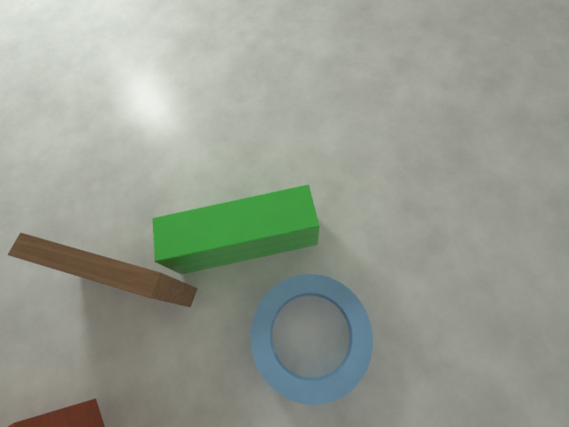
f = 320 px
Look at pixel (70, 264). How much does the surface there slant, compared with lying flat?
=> 0°
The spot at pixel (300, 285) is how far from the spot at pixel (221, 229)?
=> 0.093 m
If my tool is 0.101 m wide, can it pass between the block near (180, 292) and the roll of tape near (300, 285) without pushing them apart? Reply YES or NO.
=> NO
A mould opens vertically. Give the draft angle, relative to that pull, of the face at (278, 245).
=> 0°
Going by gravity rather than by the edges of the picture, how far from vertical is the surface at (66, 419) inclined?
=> 0°
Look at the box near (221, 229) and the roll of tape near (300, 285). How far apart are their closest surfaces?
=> 0.031 m
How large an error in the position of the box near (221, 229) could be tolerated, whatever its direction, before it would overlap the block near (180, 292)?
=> 0.009 m
